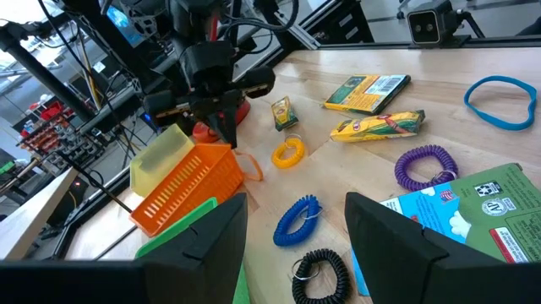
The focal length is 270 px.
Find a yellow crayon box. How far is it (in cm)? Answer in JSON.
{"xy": [391, 126], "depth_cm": 27.6}
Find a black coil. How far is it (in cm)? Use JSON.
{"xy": [324, 254], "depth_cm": 22.8}
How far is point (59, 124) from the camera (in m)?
4.880
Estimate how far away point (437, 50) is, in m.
0.367
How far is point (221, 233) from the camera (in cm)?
7.0
